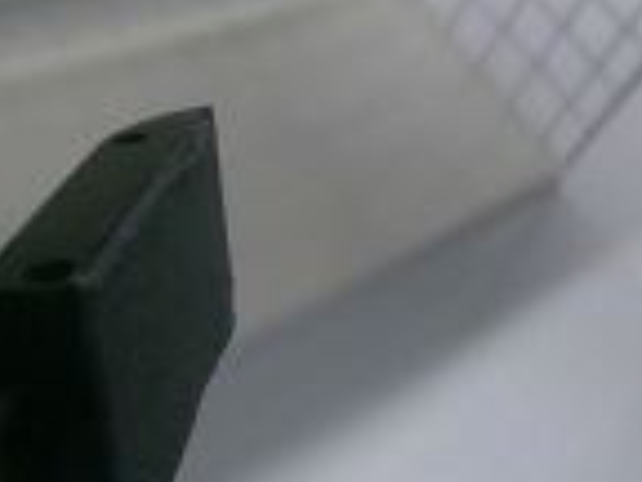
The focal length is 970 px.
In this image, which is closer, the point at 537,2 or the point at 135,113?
the point at 135,113

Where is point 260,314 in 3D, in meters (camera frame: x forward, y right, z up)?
(0.352, -0.020, -0.026)

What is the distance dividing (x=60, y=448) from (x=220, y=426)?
264mm

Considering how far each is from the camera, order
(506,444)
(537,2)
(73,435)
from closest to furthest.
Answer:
(73,435), (506,444), (537,2)

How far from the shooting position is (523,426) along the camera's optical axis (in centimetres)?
38.3

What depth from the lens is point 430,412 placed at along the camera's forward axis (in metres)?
0.37

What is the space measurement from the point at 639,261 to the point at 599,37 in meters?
0.16

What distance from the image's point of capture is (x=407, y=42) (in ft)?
1.54

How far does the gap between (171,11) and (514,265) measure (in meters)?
0.19

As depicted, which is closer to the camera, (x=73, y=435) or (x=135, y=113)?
(x=73, y=435)

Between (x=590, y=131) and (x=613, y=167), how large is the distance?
27mm

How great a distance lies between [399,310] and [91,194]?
31.0cm

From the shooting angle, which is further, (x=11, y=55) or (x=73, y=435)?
(x=11, y=55)

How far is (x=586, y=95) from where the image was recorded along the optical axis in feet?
1.72

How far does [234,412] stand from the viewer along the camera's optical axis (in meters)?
0.34

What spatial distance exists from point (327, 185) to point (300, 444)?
0.11 m

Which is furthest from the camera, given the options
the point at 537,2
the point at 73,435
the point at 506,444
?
the point at 537,2

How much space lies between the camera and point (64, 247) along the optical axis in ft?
0.26

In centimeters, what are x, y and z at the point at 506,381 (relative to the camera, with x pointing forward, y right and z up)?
(39.2, 7.6, -5.7)

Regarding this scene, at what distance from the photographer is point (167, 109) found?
39.1 cm

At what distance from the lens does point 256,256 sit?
36.6 centimetres

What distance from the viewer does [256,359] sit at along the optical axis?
0.36 metres

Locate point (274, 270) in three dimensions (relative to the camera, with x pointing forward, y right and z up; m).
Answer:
(0.365, -0.016, -0.011)
